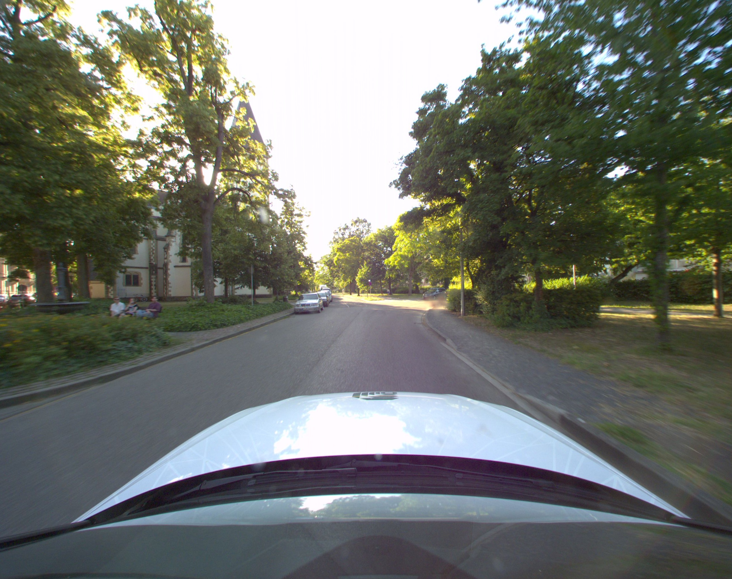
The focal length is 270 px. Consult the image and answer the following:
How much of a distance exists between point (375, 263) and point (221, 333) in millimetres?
50808

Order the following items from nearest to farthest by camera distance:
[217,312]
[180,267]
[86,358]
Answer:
1. [86,358]
2. [217,312]
3. [180,267]

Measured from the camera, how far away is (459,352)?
674 cm

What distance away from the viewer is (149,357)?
6.34 metres

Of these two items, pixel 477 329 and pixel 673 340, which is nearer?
pixel 673 340

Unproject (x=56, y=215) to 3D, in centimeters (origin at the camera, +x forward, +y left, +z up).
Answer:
(1000, 1150, 263)

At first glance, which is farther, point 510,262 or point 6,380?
point 510,262

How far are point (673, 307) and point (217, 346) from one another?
2329 centimetres

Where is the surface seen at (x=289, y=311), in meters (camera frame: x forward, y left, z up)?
(19.92, 5.96, -1.73)

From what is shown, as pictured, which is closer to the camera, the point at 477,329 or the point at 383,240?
the point at 477,329

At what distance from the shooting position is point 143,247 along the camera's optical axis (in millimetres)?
39891

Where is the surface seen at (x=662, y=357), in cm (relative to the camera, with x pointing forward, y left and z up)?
(496, -528, -124)

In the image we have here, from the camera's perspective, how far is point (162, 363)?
20.5 feet

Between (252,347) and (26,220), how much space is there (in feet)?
31.2

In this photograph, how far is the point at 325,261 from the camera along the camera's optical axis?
7133 cm

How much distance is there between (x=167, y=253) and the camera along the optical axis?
3809 cm

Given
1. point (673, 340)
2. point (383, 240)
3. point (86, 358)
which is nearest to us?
point (86, 358)

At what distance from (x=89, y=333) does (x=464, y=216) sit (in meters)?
9.53

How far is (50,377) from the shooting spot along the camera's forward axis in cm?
480

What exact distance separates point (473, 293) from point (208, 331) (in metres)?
11.6

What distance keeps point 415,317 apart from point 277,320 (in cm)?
764

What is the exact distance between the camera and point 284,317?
54.3ft

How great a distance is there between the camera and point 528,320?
8.61m
